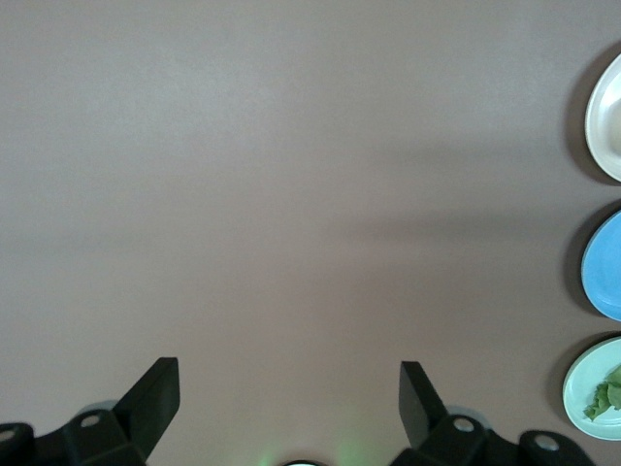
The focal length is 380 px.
> Depth estimate for point column 290, row 250, please. Measure in cm.
That's 57.3 centimeters.
> I'd like to know the distance between point column 441, row 127 and point column 521, row 211. Measure in cm.
They're about 17.4 centimeters apart.
> depth of point column 93, row 37
Measure in cm.
It's roughly 49.2 centimeters from the lens.
> Compute the norm of the vector from point column 93, row 37 to point column 290, row 250. Measure in cm.
39.1 centimeters or so.
> Where along the depth axis is point column 505, row 83, counting from the camera in cm?
Depth: 49.9 centimeters.
> Not the pixel distance, the real one: how far is point column 505, row 83 from point column 67, row 202 in cm?
The distance is about 64.5 centimeters.
> Estimate depth: point column 441, row 127. Measure in cm.
Maybe 51.7 centimeters.
> Guess how far point column 67, row 202 is from the lens. Measure in cm.
Roughly 55.8 centimeters from the viewpoint.
